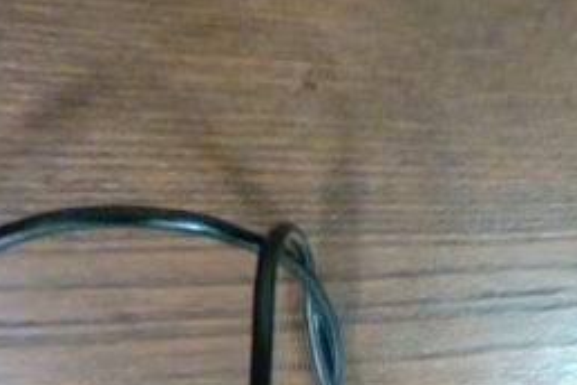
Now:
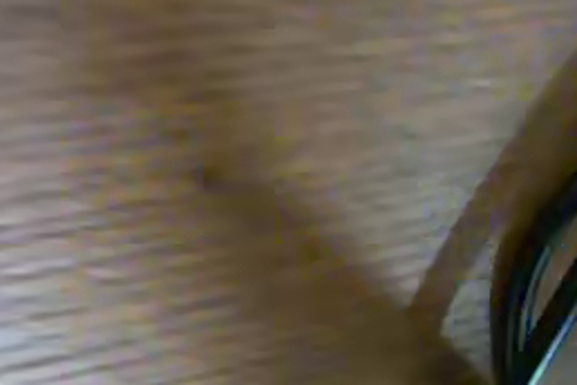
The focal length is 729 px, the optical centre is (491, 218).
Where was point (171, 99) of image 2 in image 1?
out of view
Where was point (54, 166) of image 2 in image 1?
out of view
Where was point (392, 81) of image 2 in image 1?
out of view
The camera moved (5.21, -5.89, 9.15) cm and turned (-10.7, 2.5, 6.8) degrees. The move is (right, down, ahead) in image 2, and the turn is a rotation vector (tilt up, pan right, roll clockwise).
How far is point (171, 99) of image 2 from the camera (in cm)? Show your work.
Match in image 1: out of view, so can't triangulate
Depth: about 6.5 cm
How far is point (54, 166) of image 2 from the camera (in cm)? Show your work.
Match in image 1: out of view, so can't triangulate
Depth: about 6.4 cm
